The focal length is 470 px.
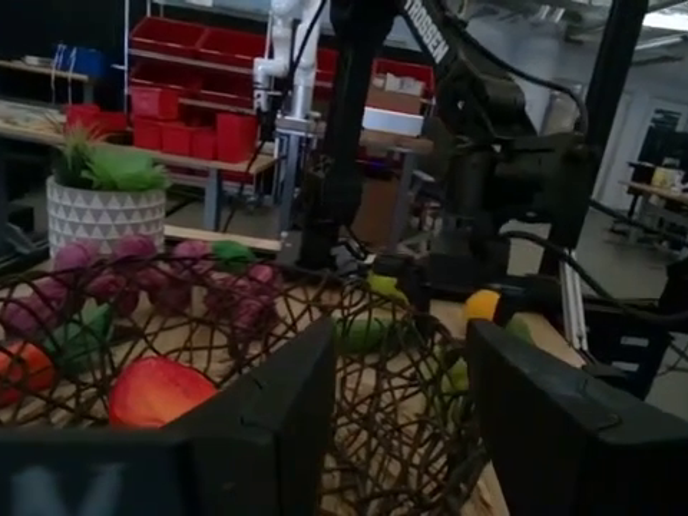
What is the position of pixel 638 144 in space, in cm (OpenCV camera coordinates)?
(337.5, -130.7, 513.3)

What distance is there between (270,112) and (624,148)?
4604mm

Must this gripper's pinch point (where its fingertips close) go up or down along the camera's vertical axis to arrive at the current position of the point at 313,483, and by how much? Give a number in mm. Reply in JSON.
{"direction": "down", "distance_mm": 19}

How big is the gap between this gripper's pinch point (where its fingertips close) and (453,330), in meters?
0.53

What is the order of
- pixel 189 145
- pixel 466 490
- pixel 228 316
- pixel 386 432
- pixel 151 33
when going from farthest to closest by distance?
pixel 151 33
pixel 189 145
pixel 228 316
pixel 386 432
pixel 466 490

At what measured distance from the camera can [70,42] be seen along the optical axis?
14.163 feet

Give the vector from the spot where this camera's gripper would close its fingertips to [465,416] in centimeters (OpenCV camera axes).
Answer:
(5.1, 6.6, 14.0)

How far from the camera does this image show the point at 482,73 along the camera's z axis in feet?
1.44

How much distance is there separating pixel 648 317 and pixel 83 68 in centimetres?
470.1

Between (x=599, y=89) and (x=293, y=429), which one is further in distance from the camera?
(x=599, y=89)

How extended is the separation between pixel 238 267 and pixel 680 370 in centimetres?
301.1

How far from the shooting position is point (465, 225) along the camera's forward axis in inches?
17.52

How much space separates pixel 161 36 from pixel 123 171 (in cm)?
416.4

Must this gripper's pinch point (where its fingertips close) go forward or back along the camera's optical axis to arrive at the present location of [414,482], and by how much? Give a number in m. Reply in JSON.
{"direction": "forward", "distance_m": 0.183}

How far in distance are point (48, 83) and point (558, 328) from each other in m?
4.89

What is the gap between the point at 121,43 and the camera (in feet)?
14.15

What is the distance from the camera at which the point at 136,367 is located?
298 millimetres

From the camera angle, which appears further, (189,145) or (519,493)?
(189,145)

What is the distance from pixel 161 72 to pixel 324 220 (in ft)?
13.34

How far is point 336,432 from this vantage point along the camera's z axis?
1.183 ft

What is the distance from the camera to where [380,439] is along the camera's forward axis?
0.33 meters

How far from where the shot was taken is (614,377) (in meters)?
0.55

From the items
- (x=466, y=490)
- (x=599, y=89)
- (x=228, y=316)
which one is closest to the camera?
(x=466, y=490)

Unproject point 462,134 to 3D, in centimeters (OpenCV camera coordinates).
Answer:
(11.4, -11.9, 44.1)

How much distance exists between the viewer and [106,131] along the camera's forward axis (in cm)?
217.8

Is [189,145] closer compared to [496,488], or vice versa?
[496,488]

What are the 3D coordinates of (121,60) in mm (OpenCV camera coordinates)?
(-2037, -1804, 4342)
